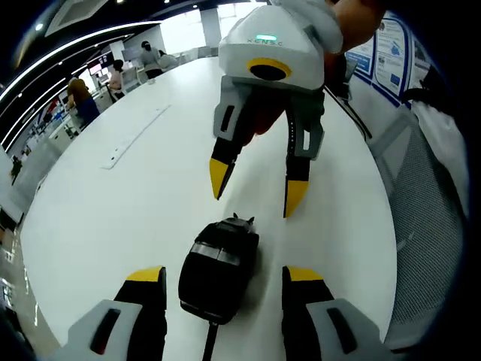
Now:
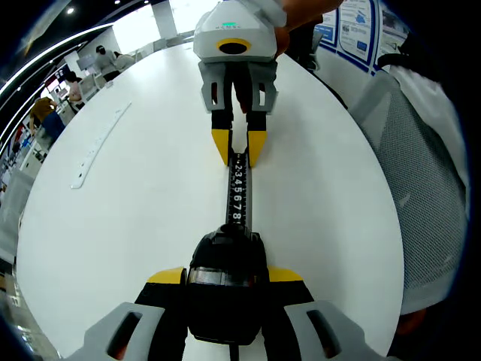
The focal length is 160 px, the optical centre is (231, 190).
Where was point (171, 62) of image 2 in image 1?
[213, 73]
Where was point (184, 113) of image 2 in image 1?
hidden
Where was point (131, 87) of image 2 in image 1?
[172, 89]
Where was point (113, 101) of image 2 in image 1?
[153, 98]
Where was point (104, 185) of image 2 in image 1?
[133, 172]
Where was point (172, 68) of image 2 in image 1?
[213, 79]
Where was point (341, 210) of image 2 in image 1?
[341, 236]
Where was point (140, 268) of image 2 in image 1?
[150, 249]
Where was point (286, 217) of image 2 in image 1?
[288, 232]
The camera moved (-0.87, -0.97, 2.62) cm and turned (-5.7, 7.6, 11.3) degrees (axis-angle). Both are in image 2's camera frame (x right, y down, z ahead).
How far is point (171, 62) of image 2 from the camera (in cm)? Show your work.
In image 1: (213, 73)
Lens distortion: too large to triangulate
Depth by eye ≈ 56.0 cm
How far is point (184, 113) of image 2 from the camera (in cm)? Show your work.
In image 1: hidden, so can't triangulate
Depth by eye ≈ 27.7 cm
